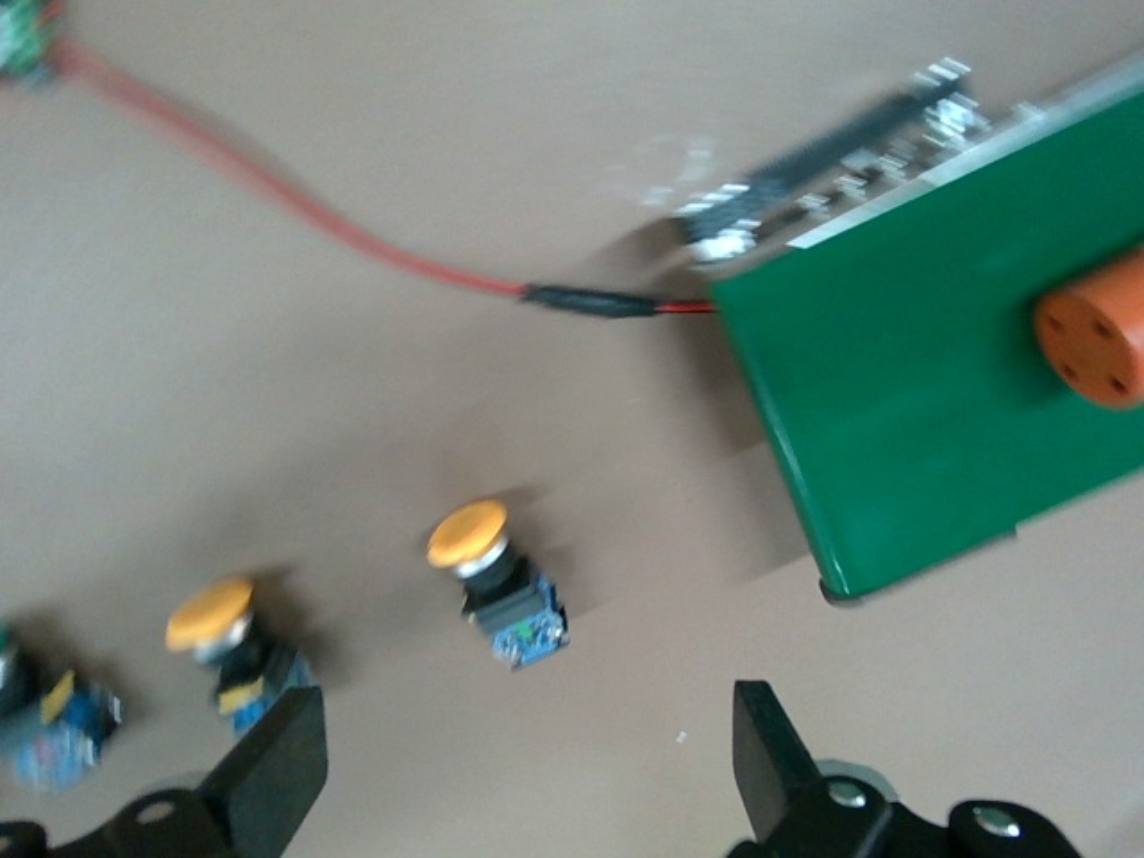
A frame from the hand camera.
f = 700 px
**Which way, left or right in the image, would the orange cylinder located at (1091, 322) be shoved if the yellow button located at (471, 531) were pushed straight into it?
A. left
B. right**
B.

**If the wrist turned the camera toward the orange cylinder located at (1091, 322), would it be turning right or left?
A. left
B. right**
B.

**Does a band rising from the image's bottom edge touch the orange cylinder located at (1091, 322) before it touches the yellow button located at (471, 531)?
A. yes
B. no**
B.

